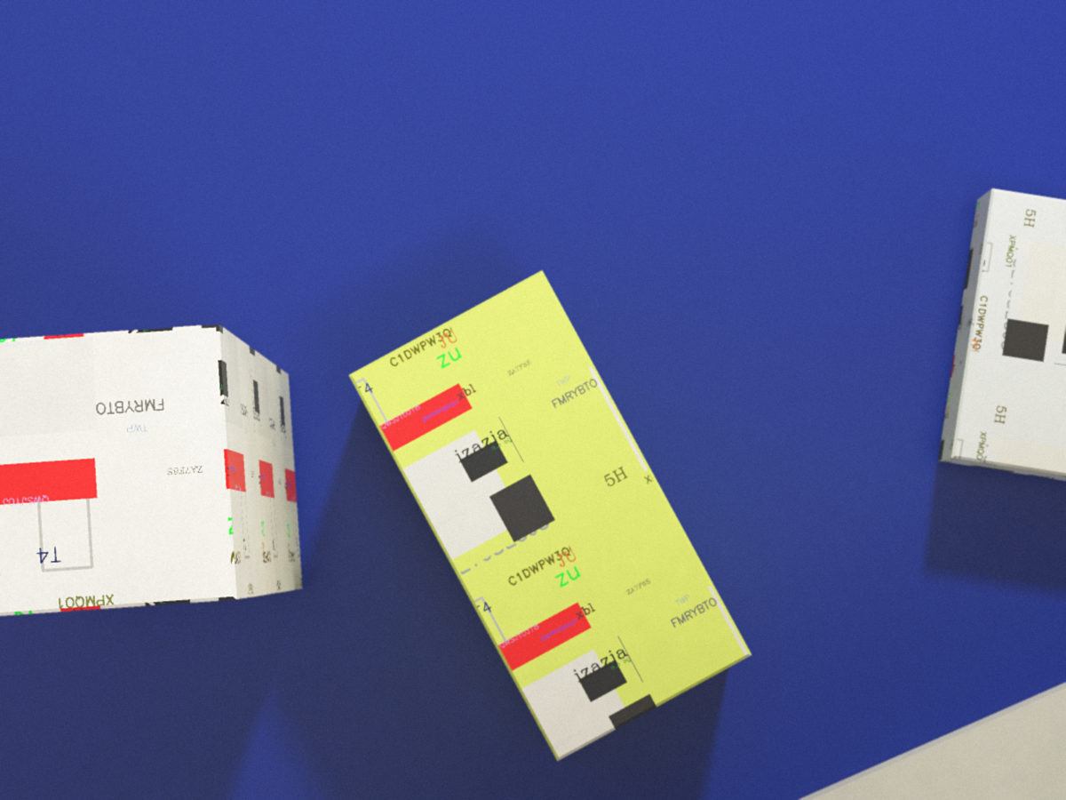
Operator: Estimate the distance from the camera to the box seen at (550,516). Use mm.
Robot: 832
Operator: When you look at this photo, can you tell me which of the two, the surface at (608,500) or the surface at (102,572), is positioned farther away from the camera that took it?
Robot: surface at (608,500)
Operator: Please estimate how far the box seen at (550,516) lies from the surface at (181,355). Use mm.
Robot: 158
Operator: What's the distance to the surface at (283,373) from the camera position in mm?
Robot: 894
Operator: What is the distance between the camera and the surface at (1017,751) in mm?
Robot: 892
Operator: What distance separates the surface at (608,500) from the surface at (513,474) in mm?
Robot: 28
